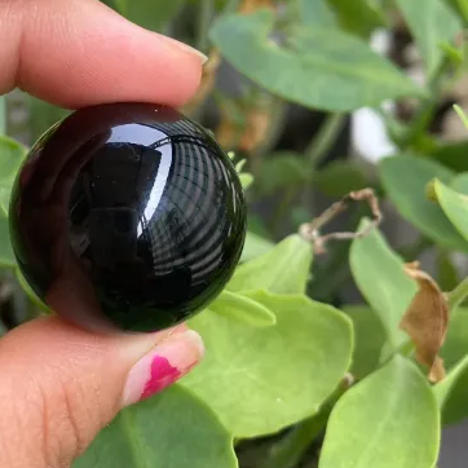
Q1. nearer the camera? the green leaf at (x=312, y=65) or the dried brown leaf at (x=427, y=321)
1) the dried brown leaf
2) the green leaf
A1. 1

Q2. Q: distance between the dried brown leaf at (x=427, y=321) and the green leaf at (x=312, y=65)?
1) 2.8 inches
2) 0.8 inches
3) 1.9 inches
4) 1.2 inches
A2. 1

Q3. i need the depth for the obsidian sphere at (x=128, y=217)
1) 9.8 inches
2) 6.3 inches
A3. 2

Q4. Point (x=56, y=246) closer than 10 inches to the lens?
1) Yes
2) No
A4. 1

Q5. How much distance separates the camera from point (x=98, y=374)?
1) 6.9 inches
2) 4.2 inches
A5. 1

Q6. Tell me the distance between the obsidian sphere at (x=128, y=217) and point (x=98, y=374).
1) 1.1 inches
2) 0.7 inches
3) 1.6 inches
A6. 1

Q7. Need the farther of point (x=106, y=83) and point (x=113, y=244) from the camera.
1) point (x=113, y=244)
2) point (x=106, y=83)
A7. 2

